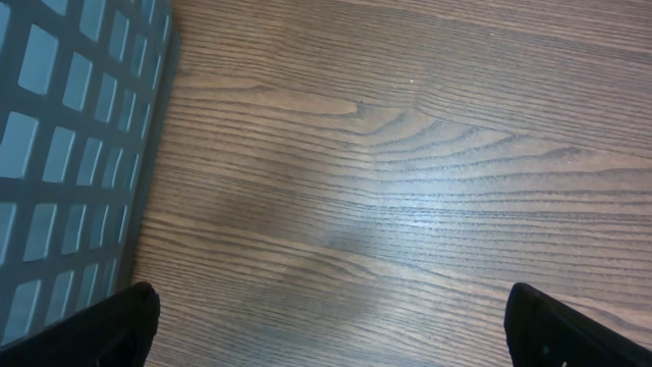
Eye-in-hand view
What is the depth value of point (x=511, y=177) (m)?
Roughly 0.273 m.

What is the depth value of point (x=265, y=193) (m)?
Roughly 0.276 m.

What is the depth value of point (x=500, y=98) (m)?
Roughly 0.280 m.

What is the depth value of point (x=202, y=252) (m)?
Roughly 0.272 m.

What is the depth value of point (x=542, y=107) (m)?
Roughly 0.279 m.

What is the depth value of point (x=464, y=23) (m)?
Roughly 0.288 m.

